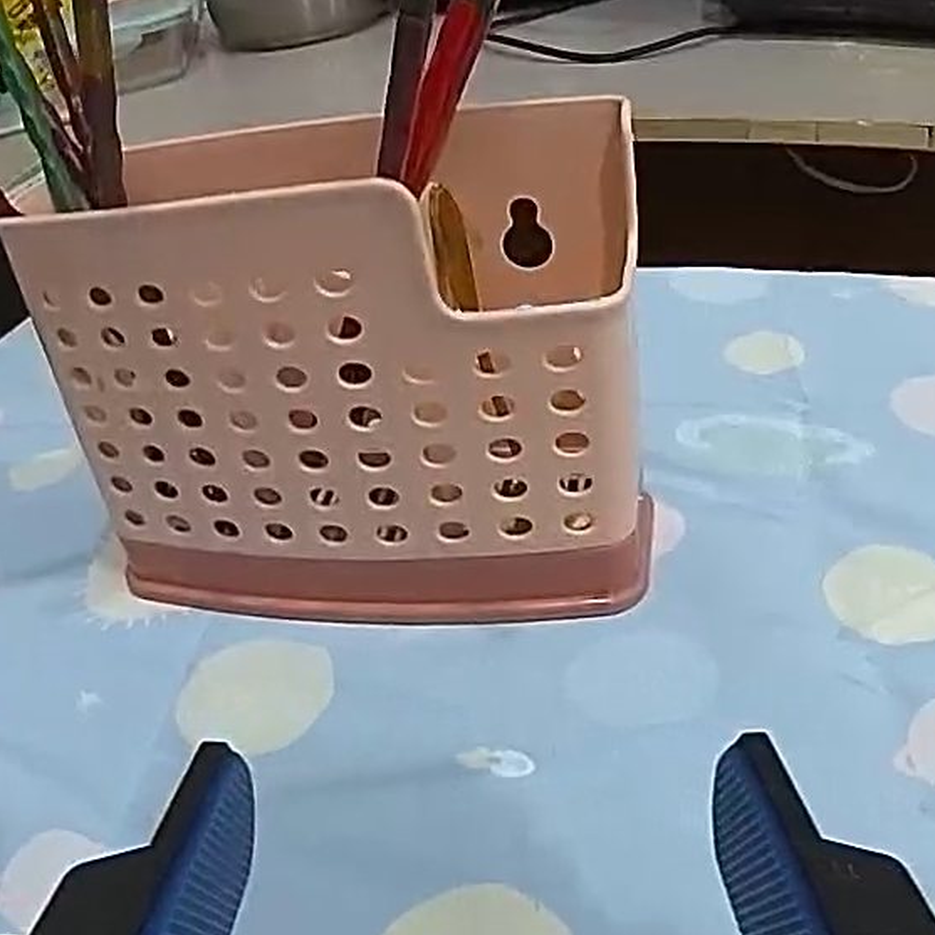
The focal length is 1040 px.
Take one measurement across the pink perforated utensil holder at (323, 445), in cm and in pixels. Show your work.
Real size ≈ 15.8 cm
Edge pixels: (310, 123), (343, 617)
Apparent size = √((343 - 310)² + (617 - 123)²) = 495 px
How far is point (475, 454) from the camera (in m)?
0.29
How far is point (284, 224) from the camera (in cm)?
25.5
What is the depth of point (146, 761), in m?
0.30
